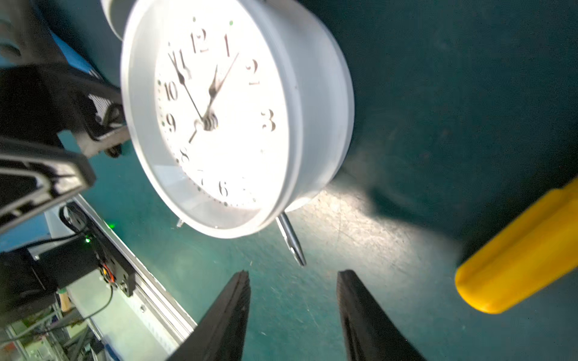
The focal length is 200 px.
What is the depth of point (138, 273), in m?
0.320
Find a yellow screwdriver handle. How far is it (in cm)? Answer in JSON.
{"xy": [515, 259], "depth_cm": 8.2}
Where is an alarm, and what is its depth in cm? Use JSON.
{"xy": [225, 119], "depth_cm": 8.9}
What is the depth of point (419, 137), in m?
0.096
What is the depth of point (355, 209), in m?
0.121
